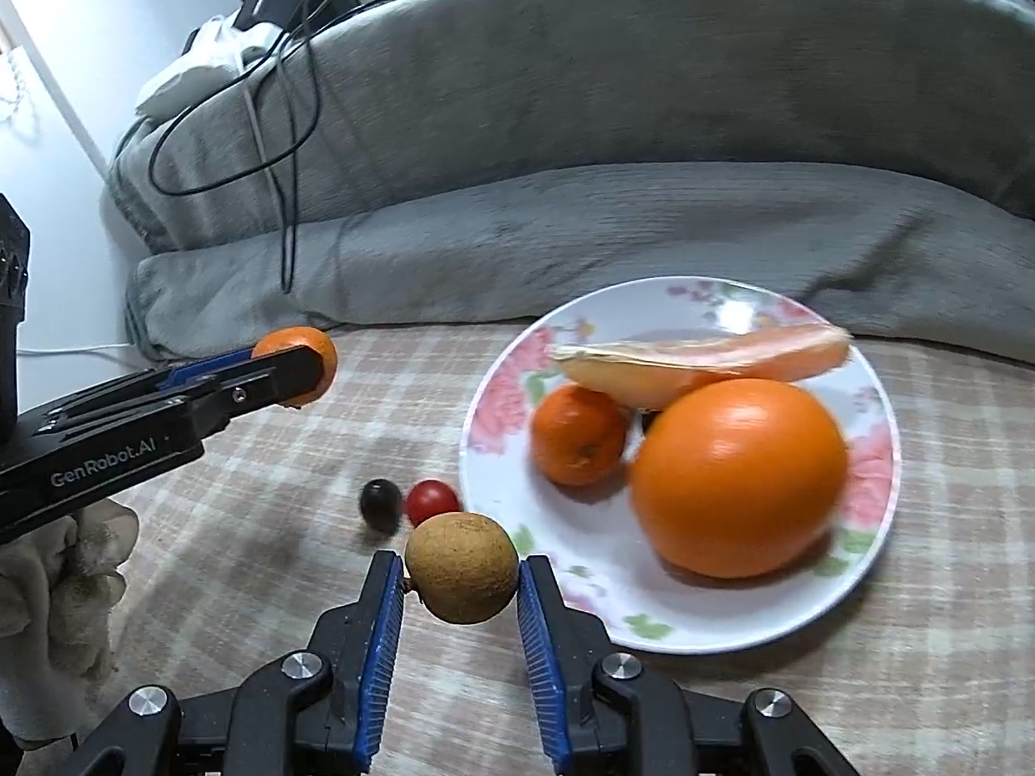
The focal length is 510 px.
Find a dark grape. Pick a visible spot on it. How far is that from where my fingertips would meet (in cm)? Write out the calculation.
Where the fingertips would meet: at (458, 580), depth ~ 12.9 cm
Dark grape: at (381, 503), depth ~ 22.8 cm
Ahead = object depth - fingertip depth = 22.8 - 12.9 = 9.9 cm
Right of the fingertips ~ -3.4 cm
Down from the fingertips ~ -0.8 cm
Distance = sqrt(ahead**2 + right**2 + down**2) = sqrt(9.9**2 + (-3.4)**2 + (-0.8)**2) = 10.5 cm
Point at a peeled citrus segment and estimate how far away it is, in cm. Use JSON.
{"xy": [700, 363], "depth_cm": 15.8}
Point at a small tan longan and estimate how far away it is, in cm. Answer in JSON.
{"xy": [461, 570], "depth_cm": 11.0}
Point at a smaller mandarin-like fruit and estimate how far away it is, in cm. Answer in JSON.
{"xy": [578, 433], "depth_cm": 18.5}
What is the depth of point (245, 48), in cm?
30.6
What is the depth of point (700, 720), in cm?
6.6
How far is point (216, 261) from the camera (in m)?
0.394
